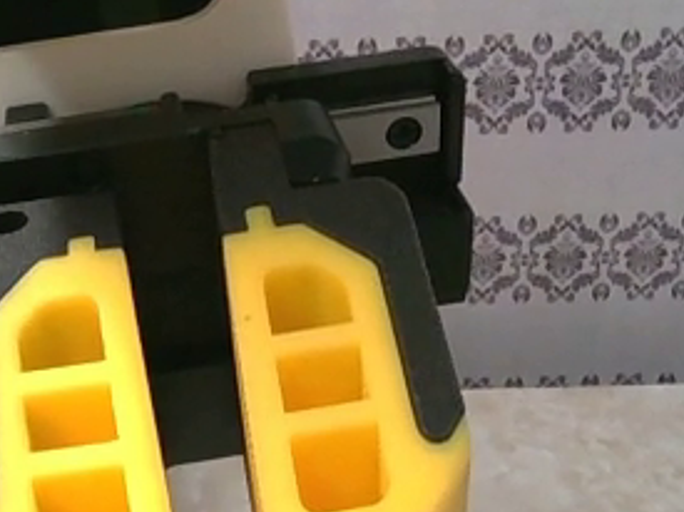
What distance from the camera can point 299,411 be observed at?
0.117 m

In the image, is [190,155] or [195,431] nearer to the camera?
[190,155]

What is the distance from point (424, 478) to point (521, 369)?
691 mm

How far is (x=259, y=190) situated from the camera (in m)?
0.140

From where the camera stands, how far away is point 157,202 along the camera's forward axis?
0.150 m

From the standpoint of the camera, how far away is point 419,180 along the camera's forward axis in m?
0.174

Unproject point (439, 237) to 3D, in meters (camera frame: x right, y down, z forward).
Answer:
(0.016, -0.003, 0.176)

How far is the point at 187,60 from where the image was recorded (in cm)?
17.3

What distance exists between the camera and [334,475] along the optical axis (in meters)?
0.118

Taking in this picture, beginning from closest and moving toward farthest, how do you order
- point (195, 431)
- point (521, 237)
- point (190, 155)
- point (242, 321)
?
1. point (242, 321)
2. point (190, 155)
3. point (195, 431)
4. point (521, 237)

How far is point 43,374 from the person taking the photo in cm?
11.8

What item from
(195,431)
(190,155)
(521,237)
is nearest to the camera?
(190,155)

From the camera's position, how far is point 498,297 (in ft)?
2.515

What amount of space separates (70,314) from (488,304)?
66.0 centimetres

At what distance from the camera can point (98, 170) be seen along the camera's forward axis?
14.6 centimetres

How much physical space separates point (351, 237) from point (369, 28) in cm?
56.9

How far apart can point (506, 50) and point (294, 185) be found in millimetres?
582

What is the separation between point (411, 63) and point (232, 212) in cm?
4.8

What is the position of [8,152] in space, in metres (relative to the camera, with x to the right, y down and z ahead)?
(-0.051, -0.016, 0.144)

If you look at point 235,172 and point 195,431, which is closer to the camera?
point 235,172

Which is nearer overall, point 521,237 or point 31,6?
point 31,6

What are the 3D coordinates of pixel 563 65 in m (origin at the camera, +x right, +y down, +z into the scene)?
(0.150, -0.131, 0.706)

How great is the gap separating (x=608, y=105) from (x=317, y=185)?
0.613m
